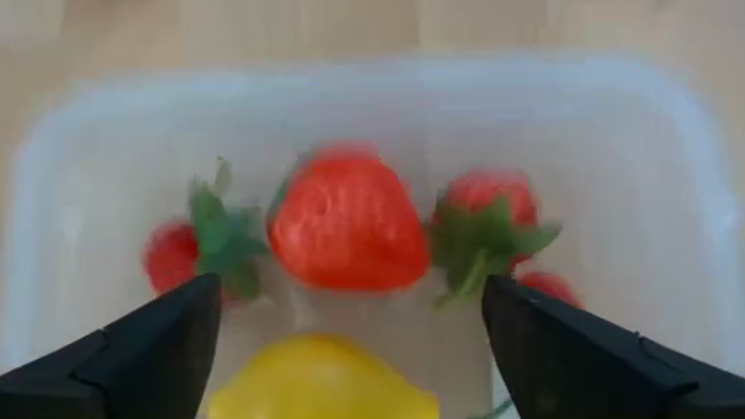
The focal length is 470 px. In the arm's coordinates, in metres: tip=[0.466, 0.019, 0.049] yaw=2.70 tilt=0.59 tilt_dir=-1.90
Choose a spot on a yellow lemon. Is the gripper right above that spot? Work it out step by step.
Yellow lemon: at (324, 406)
Spot straight below the gripper: (355, 306)
Gap right in the picture ≈ -0.009 m
Gap up in the picture ≈ -0.026 m
Picture right, in the arm's axes = (cos(yaw), sin(yaw)) = (cos(2.70), sin(2.70)) = (-0.904, 0.427)
Picture up, in the arm's axes = (-sin(yaw), cos(yaw)) = (-0.427, -0.904)
Move = gap right × picture right + gap up × picture up = -0.009 × (-0.904, 0.427) + (-0.026) × (-0.427, -0.904) = (0.019, 0.020) m
Goal = tip + move = (0.466, 0.019) + (0.019, 0.020) = (0.485, 0.039) m
Length of the move = √(0.019² + 0.020²) = 0.028 m
Lined up (within 0.02 m)? 0.028 ≥ 0.02, so no
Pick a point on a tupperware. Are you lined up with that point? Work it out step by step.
Tupperware: at (351, 75)
Spot straight below the gripper: (355, 306)
Gap right in the picture ≈ 0.000 m
Gap up in the picture ≈ 0.083 m
Picture right, in the arm's axes = (cos(yaw), sin(yaw)) = (cos(2.70), sin(2.70)) = (-0.904, 0.427)
Picture up, in the arm's axes = (-sin(yaw), cos(yaw)) = (-0.427, -0.904)
Move = gap right × picture right + gap up × picture up = 0.000 × (-0.904, 0.427) + 0.083 × (-0.427, -0.904) = (-0.035, -0.075) m
Goal = tip + move = (0.466, 0.019) + (-0.035, -0.075) = (0.431, -0.056) m
Length of the move = √((-0.035)² + (-0.075)²) = 0.083 m
Lined up (within 0.02 m)? 0.083 ≥ 0.02, so no
